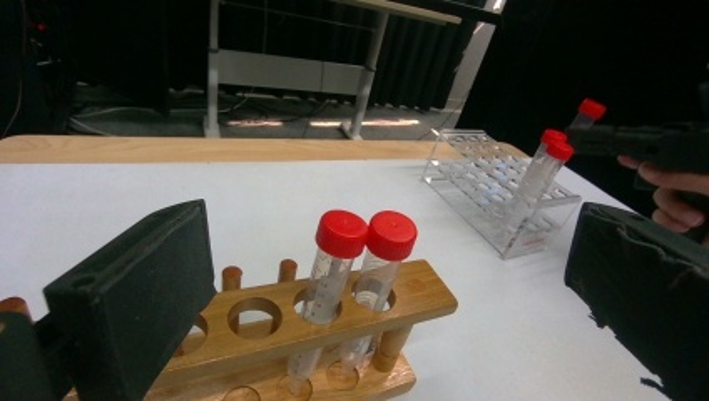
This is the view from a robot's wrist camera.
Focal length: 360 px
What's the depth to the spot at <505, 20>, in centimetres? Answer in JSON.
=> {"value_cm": 140.8}
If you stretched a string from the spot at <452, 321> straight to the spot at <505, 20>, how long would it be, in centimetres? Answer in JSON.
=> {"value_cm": 146.5}
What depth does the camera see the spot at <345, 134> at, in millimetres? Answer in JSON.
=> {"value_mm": 2037}
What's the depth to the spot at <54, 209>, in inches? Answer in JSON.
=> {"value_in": 11.5}
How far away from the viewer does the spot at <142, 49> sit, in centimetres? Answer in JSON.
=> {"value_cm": 141.6}
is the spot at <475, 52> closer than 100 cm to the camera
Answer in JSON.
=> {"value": false}
